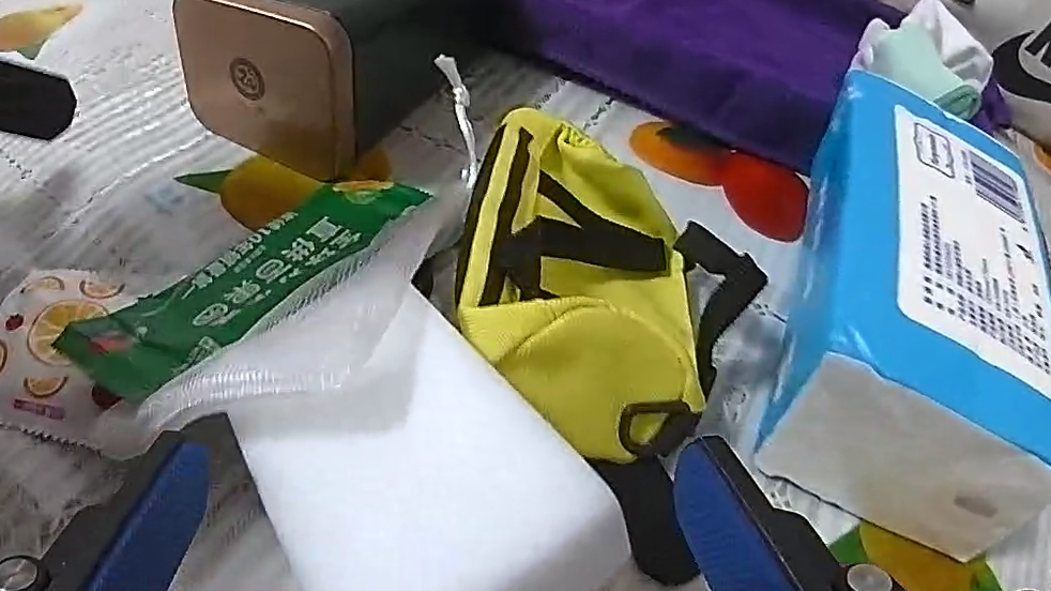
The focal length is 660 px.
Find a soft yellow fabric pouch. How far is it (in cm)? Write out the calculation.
Pixel: (577, 274)
Endpoints: (479, 183), (703, 406)
Size in pixels = sqrt((703 - 479)**2 + (406 - 183)**2) = 316 px
Actual size ~ 8.3 cm
Distance from the camera = focal length * actual size / size in pixels = 660 * 8.3 / 316 = 17.3 cm
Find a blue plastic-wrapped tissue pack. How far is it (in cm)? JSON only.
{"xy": [931, 304], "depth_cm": 13.2}
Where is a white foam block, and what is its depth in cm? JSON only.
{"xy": [428, 531], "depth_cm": 9.6}
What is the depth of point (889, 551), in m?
0.144
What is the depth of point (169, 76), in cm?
28.5
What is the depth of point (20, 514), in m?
0.140
